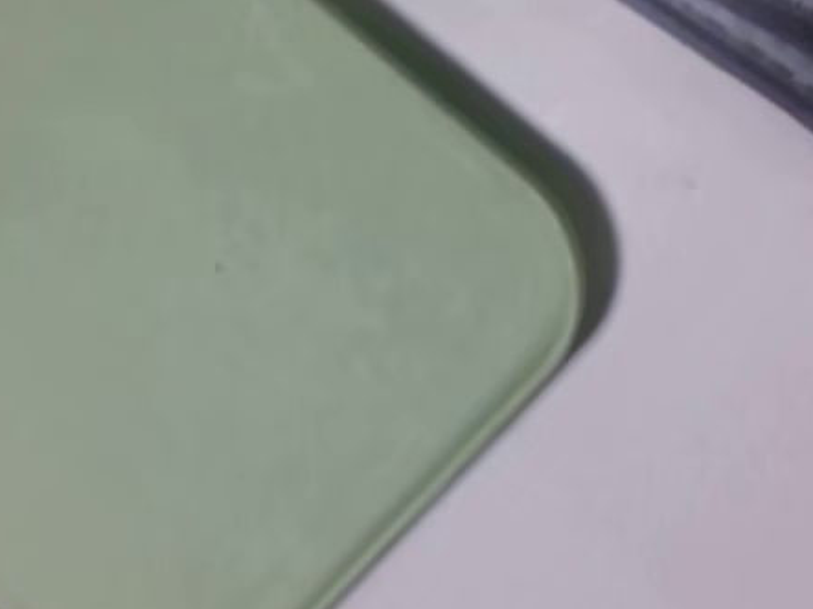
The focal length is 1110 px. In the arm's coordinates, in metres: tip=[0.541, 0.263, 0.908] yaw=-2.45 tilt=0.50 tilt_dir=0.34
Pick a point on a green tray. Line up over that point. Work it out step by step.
Green tray: pixel (114, 230)
Going straight down, the gripper lands at: (673, 237)
Gap right in the picture: about -0.162 m
Gap up in the picture: about -0.012 m
Picture right, in the arm's axes = (cos(yaw), sin(yaw)) = (cos(-2.45), sin(-2.45)) = (-0.770, -0.638)
Picture up, in the arm's axes = (-sin(yaw), cos(yaw)) = (0.638, -0.770)
Move = gap right * picture right + gap up * picture up = -0.162 * (-0.770, -0.638) + (-0.012) * (0.638, -0.770) = (0.117, 0.113) m
New position = tip + move = (0.541, 0.263) + (0.117, 0.113) = (0.658, 0.376) m
Length of the move = sqrt(0.117^2 + 0.113^2) = 0.163 m
Lined up to begin with (within 0.02 m)? 0.163 >= 0.02, so no
